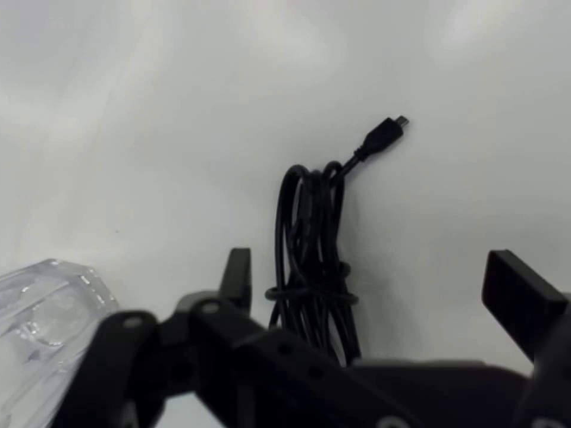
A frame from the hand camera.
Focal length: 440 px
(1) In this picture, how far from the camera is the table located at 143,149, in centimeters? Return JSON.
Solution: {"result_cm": 25.5}
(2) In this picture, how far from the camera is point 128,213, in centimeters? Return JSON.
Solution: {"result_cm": 26.5}
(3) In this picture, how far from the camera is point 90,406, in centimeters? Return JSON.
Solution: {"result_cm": 8.2}
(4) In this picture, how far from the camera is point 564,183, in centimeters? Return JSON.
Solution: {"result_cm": 22.9}
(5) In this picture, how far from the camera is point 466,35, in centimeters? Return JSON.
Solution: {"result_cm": 22.0}
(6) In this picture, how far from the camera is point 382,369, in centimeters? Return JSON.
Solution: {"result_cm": 9.6}
